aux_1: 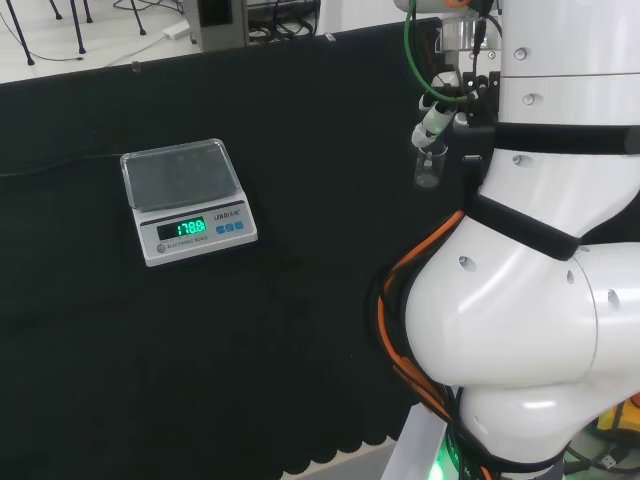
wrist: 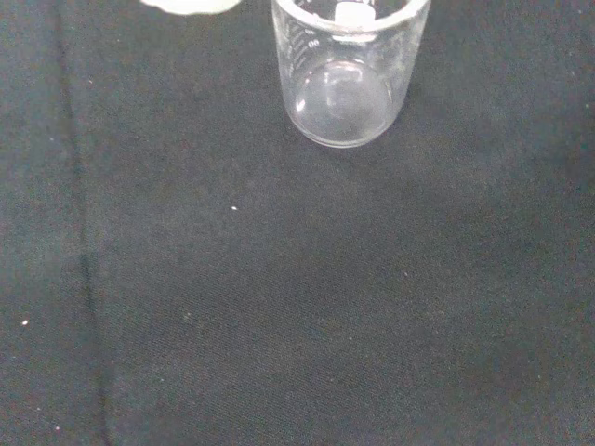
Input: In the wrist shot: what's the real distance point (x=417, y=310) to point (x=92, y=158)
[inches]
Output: Roughly 5.7 inches
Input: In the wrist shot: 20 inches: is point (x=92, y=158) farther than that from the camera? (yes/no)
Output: No
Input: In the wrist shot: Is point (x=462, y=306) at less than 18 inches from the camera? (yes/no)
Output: Yes
